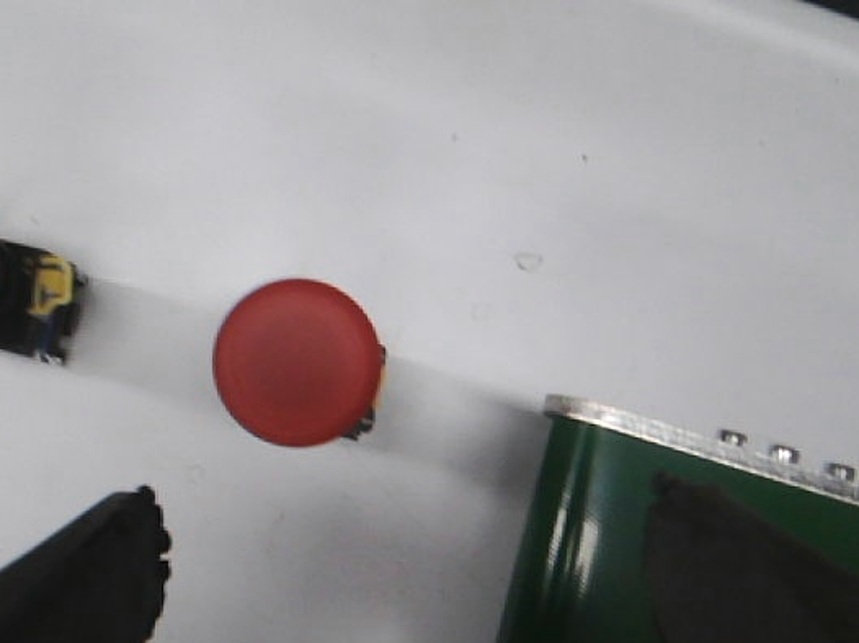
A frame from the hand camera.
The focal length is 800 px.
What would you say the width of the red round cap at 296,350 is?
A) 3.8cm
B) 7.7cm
A)
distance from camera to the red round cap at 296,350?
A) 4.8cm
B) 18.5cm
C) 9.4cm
B)
